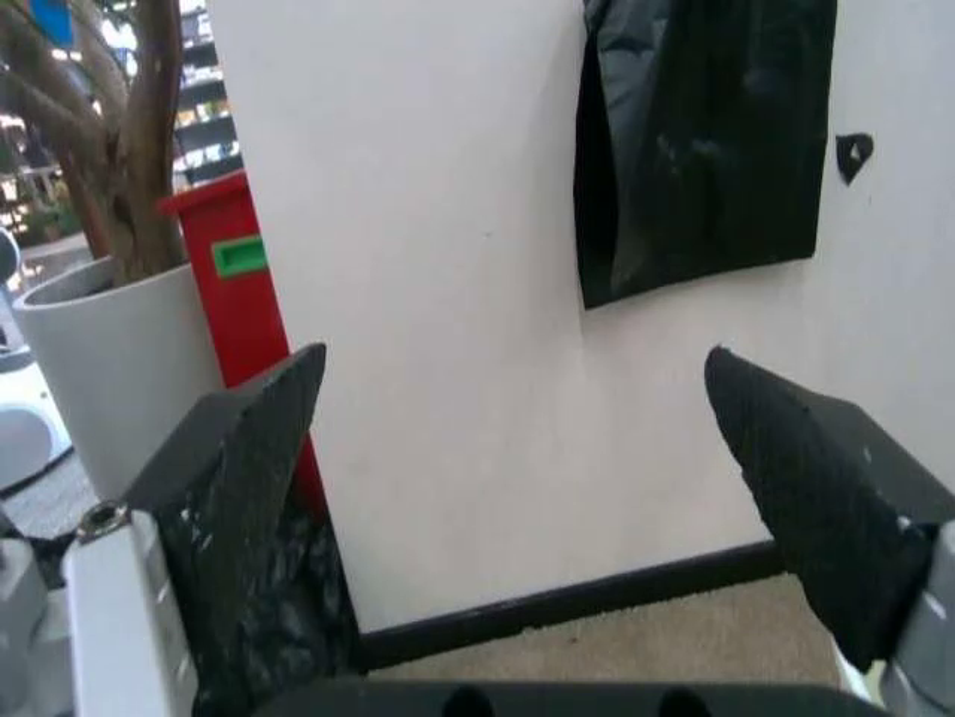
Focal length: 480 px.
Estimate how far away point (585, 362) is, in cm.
66.1
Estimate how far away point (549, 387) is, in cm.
66.8
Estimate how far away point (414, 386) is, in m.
0.65
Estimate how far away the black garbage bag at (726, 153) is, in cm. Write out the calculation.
Real size ≈ 30.2 cm
Edges: (576, 153), (824, 153)
Size in the image = 824 - 576 = 248 px
Distance = focal length × real size / size in the image = 480 × 30.2 / 248 = 58.5 cm
